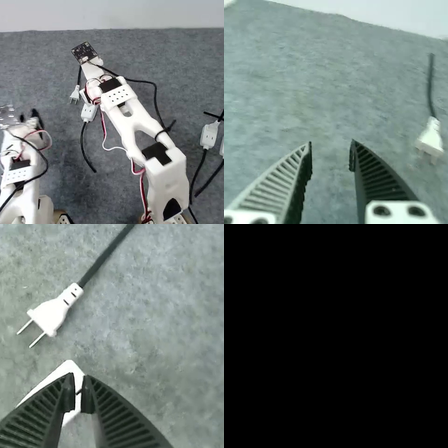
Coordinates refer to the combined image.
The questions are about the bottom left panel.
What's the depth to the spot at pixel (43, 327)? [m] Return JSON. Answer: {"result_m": 0.170}
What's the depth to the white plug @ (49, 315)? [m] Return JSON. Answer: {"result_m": 0.171}
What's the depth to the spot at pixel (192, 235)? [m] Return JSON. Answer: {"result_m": 0.199}
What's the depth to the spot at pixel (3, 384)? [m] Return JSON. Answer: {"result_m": 0.168}
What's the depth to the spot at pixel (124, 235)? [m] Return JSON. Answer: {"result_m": 0.193}
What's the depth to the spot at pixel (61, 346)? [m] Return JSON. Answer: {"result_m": 0.177}
